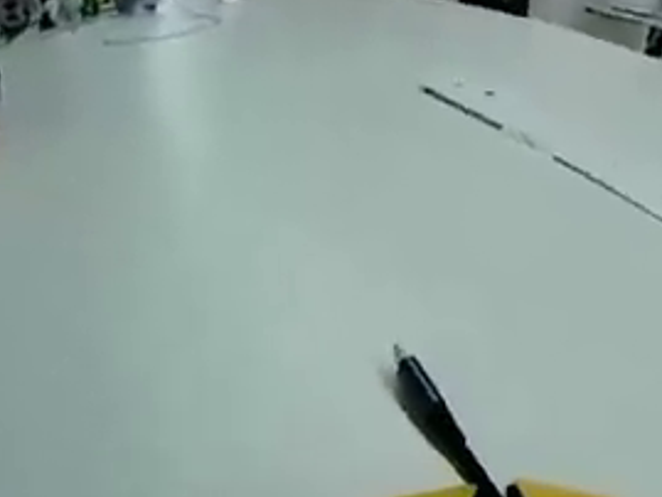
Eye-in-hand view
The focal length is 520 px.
(1) Tell me how far into the scene pixel column 545, row 257 sits, measured from the camera. No need to be exact.
Solution: It's 213 millimeters away.
(2) Tell me how far into the scene pixel column 623, row 87 sits, measured from the camera. No need to be exact.
Solution: It's 508 millimeters away.
(3) Tell me how far into the scene pixel column 143, row 188 sits, measured from the camera. No need to be exact.
Solution: It's 281 millimeters away.
(4) Tell me how far into the scene pixel column 540, row 134 sits, measured from the camera. No need to be exact.
Solution: It's 346 millimeters away.
(5) Tell me how far into the scene pixel column 633, row 476 sits, measured from the camera. No need to be exact.
Solution: It's 116 millimeters away.
(6) Tell me how far into the scene pixel column 242, row 387 sits, measured from the camera. No need to be exact.
Solution: It's 157 millimeters away.
(7) Depth reading at pixel column 134, row 296? No need to be exact.
Solution: Maybe 198 millimeters.
(8) How much is the distance from pixel column 633, row 476 to pixel column 143, row 188? No need to be exact.
Solution: Around 269 millimeters, point to point.
